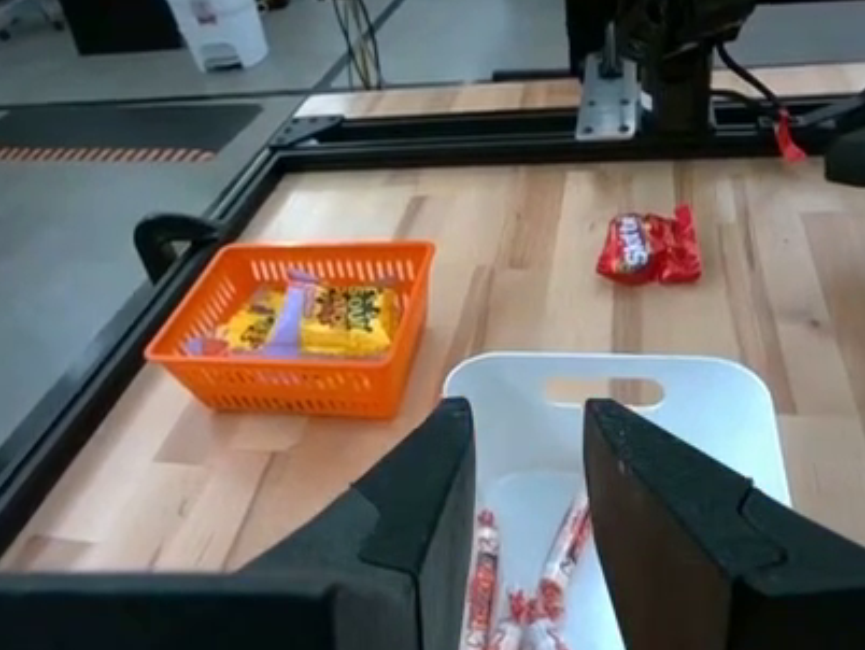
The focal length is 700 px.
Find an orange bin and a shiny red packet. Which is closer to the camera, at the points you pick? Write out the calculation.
Orange bin: at (248, 384), depth ≈ 40.4 cm
Shiny red packet: at (648, 255), depth ≈ 46.5 cm
Compare the depths: 40.4 < 46.5
Closer to the camera: orange bin
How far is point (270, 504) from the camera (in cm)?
37.5
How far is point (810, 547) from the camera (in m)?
0.06
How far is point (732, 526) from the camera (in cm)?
6.6
